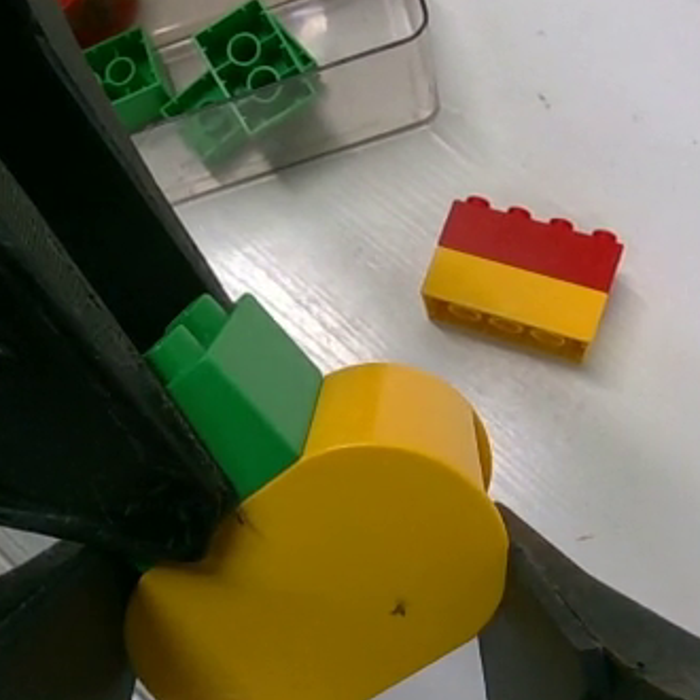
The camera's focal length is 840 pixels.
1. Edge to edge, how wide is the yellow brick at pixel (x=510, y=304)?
1.0 in
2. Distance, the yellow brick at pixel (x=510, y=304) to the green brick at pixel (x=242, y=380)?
7.8 in
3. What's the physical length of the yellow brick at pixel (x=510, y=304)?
2.5 in
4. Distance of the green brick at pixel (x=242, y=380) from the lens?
4.5 in
